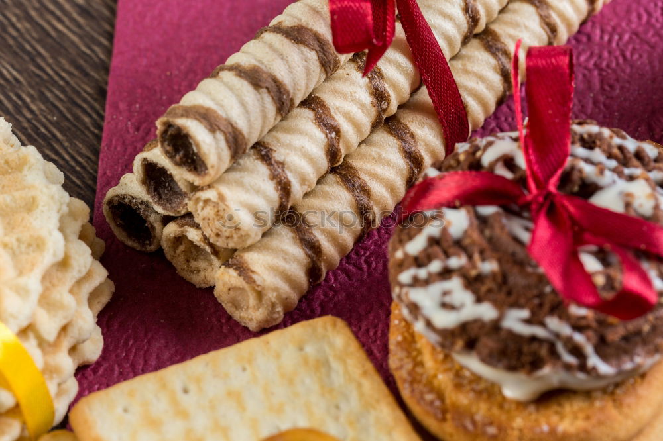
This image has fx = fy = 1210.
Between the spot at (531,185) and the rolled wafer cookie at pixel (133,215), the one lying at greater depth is the rolled wafer cookie at pixel (133,215).
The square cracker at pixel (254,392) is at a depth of 0.209 m.
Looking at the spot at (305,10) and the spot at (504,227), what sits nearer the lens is the spot at (504,227).
